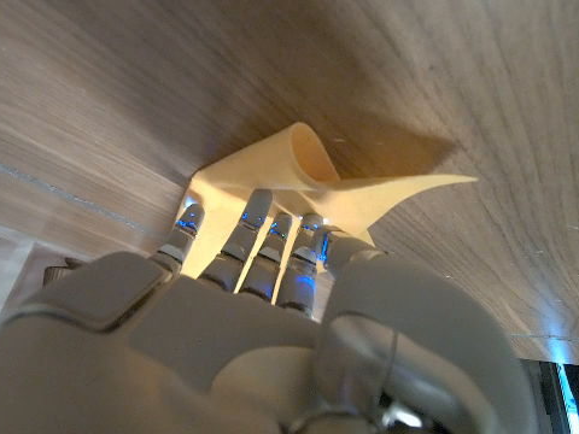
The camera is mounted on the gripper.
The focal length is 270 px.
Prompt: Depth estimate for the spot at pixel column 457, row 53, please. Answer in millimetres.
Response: 99 millimetres

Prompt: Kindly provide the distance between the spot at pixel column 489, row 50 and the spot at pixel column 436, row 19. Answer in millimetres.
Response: 22 millimetres

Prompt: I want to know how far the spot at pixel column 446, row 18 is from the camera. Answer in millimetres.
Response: 91 millimetres

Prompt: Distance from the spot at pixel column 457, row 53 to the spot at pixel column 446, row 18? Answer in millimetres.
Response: 13 millimetres

